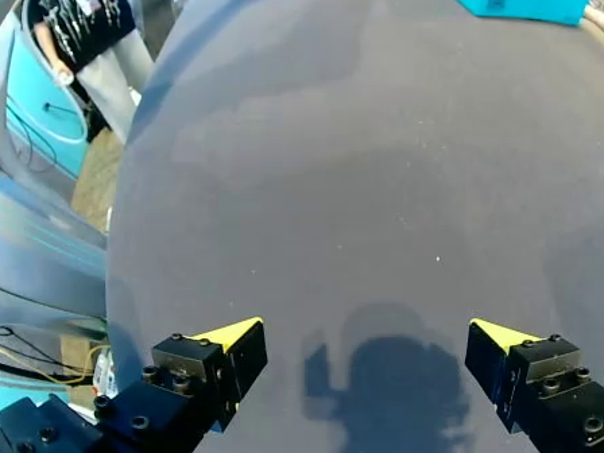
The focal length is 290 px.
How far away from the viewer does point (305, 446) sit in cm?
19.6

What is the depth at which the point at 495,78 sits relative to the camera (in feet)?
0.883

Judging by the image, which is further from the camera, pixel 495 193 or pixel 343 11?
pixel 343 11

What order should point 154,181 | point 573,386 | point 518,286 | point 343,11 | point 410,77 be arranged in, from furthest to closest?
point 343,11
point 154,181
point 410,77
point 518,286
point 573,386

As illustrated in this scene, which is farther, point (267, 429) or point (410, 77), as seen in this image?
point (410, 77)

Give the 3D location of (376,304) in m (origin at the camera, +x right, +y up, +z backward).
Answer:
(0.060, -0.065, -0.224)

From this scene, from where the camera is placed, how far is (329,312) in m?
0.232

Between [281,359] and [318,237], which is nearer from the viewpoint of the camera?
[281,359]

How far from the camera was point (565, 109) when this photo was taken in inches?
8.90

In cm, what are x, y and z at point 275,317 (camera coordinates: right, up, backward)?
(-2.6, -8.0, -24.3)

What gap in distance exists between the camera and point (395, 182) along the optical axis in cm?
25.6

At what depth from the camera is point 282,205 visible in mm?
281

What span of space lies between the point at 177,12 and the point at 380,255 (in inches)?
95.84

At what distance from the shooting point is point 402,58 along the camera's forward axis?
0.317m

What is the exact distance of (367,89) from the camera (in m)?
0.308

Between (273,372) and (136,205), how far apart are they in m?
0.280

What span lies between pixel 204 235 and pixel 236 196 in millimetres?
55

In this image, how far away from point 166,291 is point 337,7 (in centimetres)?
52.6

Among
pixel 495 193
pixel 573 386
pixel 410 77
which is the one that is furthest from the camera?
pixel 410 77

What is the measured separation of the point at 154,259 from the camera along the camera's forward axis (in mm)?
305

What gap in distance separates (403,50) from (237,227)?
318 mm

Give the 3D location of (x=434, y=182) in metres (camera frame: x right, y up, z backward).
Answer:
(0.124, 0.042, -0.245)

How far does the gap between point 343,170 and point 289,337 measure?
166 millimetres
